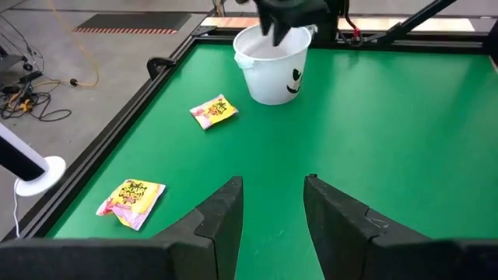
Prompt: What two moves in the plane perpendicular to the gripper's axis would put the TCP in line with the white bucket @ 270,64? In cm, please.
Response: To center the white bucket @ 270,64 on the tool axis, the gripper moves 2.2 cm to the right and 3.3 cm up.

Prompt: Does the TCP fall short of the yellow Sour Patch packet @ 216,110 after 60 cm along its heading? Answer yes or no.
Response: no

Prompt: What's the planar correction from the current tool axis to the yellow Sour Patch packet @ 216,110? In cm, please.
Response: The gripper should go 8.2 cm to the left and 5.9 cm down.

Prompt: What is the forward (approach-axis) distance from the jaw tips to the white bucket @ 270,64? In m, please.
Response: Around 0.363 m forward.

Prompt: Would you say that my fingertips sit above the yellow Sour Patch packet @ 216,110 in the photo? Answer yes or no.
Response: No.

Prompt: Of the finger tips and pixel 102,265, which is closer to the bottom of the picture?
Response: Pixel 102,265 is closer to the bottom edge than the finger tips.

